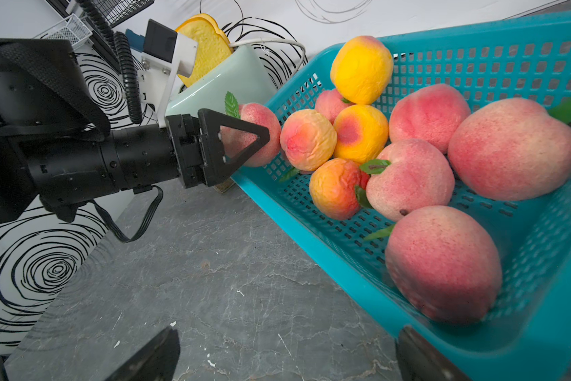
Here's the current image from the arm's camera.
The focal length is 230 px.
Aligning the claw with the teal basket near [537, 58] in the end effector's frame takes 0.213 meters to the right and 0.090 meters up.
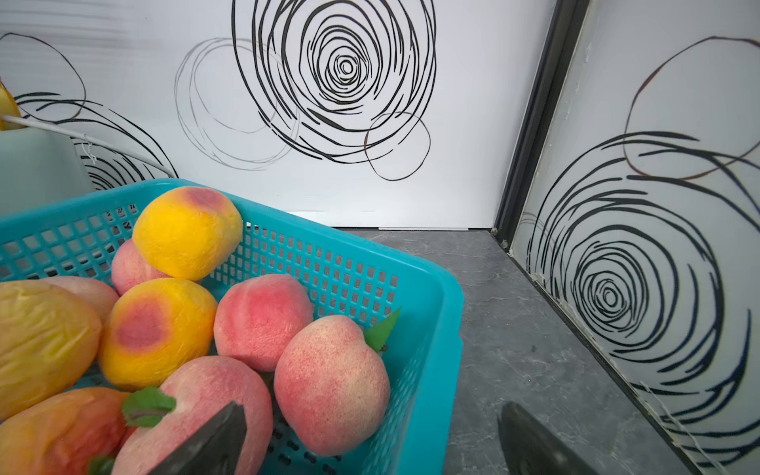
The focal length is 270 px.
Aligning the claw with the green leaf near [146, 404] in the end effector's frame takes 0.131 meters to the left and 0.062 meters down.
